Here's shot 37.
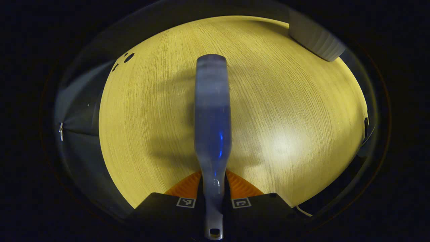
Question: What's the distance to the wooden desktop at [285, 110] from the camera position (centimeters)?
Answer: Roughly 12.8 centimeters

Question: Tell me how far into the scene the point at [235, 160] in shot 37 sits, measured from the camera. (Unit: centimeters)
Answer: Roughly 13.3 centimeters

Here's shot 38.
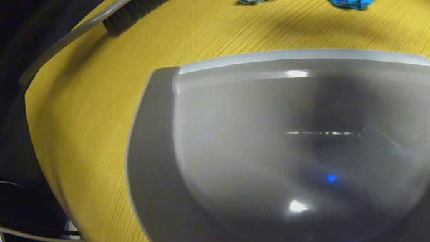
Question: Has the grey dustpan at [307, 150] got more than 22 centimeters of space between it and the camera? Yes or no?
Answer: No

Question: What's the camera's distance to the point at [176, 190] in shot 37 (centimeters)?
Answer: Roughly 7.6 centimeters

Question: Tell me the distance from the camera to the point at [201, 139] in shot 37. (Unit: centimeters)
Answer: Roughly 8.6 centimeters

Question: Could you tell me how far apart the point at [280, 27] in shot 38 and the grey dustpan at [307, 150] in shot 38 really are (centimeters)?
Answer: Roughly 11.9 centimeters

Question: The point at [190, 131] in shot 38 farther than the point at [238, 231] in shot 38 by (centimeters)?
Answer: Roughly 3.3 centimeters

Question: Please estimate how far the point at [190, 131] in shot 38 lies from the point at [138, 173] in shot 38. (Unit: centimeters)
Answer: Roughly 5.1 centimeters

